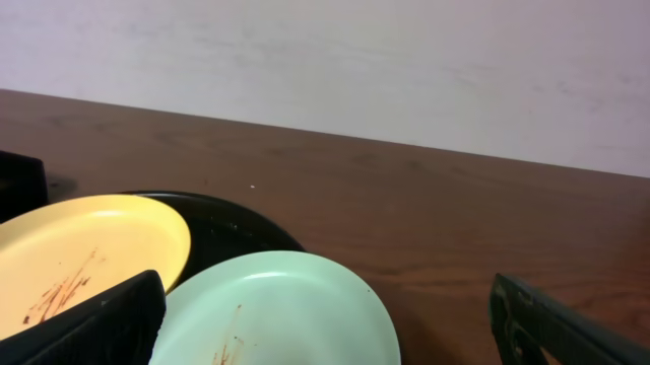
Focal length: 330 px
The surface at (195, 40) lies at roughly 556 mm from the camera.
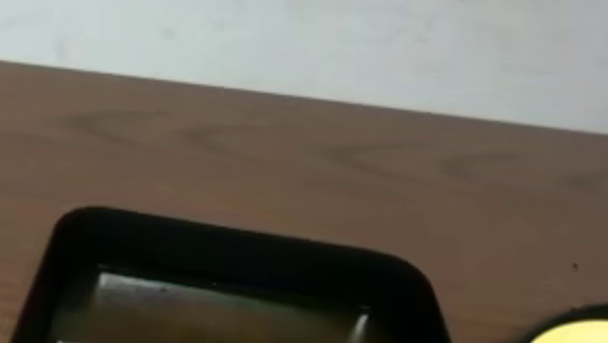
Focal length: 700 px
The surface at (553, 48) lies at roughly 651 mm from the camera.
